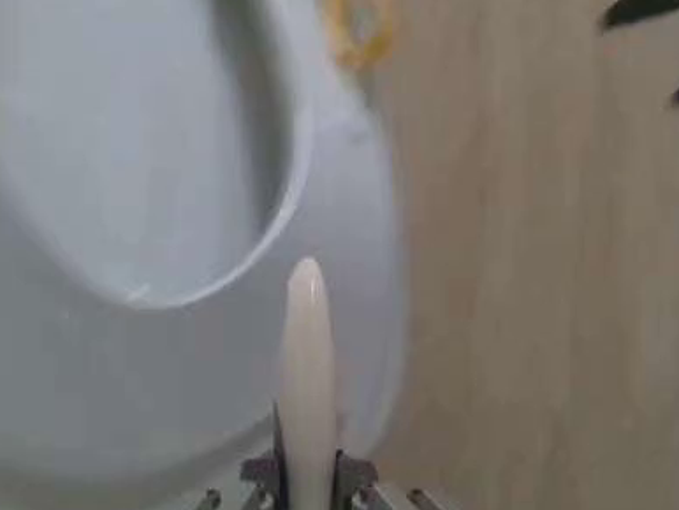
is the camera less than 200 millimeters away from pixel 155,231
nope

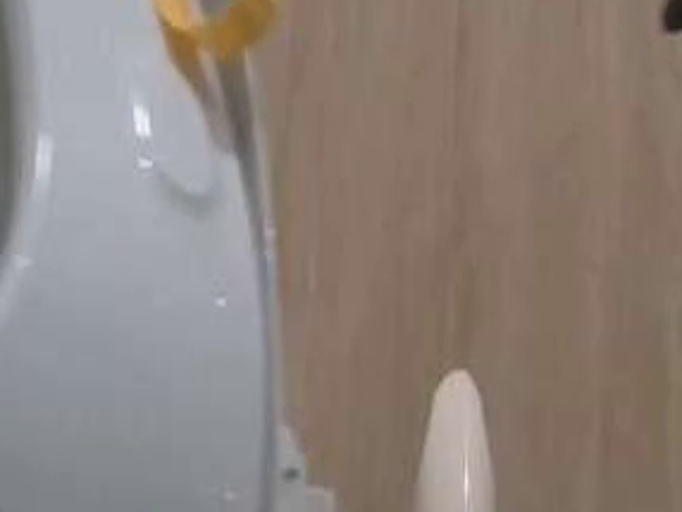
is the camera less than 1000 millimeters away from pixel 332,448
yep

